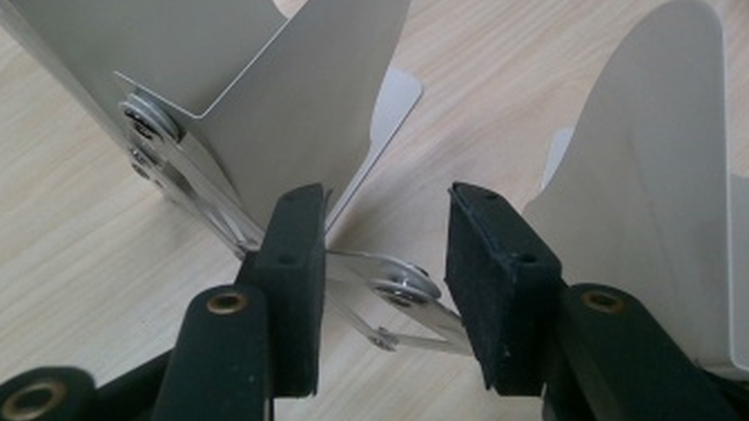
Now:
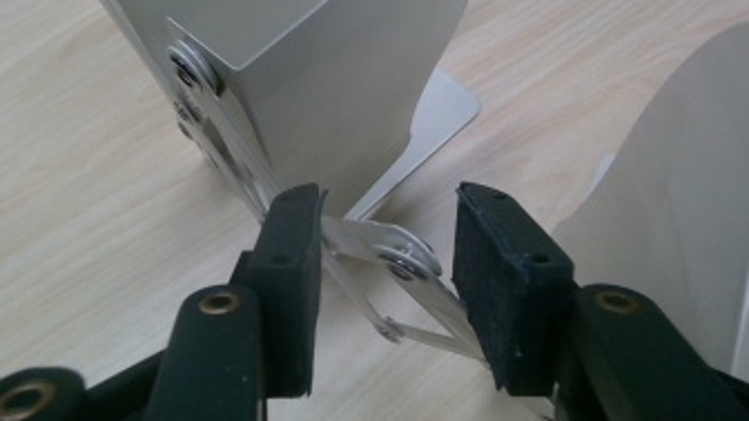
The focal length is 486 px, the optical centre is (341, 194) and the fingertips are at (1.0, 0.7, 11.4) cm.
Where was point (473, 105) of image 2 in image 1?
[417, 88]
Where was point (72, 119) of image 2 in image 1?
[7, 153]
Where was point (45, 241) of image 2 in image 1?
out of view
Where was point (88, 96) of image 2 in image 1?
[22, 129]
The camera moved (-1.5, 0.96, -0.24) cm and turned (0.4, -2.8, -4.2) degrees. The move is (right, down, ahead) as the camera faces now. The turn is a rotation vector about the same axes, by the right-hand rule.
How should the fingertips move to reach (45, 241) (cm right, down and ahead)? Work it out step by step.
Match in image 1: out of view, so can't triangulate
Depth by eye ≈ 25.0 cm
Right of the camera ≈ -15.4 cm
Down from the camera ≈ 2.5 cm
From the fingertips = (right, down, depth) - fingertips = (-15.4, 2.5, 25.0) - (1.0, 0.7, 11.4) = (-16.4, 1.8, 13.6) cm
Between the fingers? no
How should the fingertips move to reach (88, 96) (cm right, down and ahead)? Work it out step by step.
Match in image 1: (22, 129)
Lens distortion: small
Corrected for the turn = (22, 129) rotated by (-0.4, 2.8, 4.2) degrees = (60, 113)
Disparity in x = 60 - 88 = -28 px
Pixels from centre = 60 - 341 = -281 px
Depth = (focal length × move right - pixels from centre × move ahead) / disparity = (486 × (-1.5) - (-281) × (-0.24)) / (-28) = (-729 - 67.44) / (-28) = -796.44 / (-28) = 28.4 cm
Right of the camera ≈ -15.0 cm
Down from the camera ≈ -5.7 cm
From the fingertips = (right, down, depth) - fingertips = (-15.0, -5.7, 28.4) - (1.0, 0.7, 11.4) = (-16.0, -6.4, 17.0) cm
Between the fingers? no
